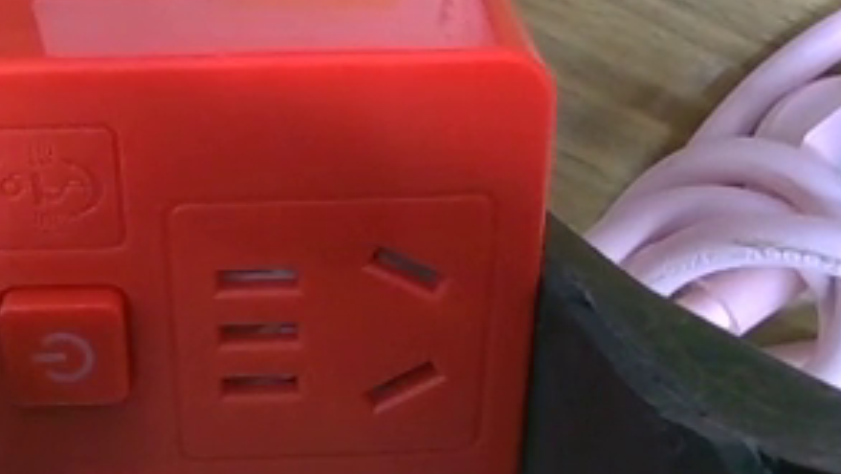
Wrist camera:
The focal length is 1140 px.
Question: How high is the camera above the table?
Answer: 0.195 metres

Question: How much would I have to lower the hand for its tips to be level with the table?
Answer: 0.069 metres

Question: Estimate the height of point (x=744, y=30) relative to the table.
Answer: 0.000 metres

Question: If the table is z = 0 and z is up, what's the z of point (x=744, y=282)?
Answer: 0.035 metres

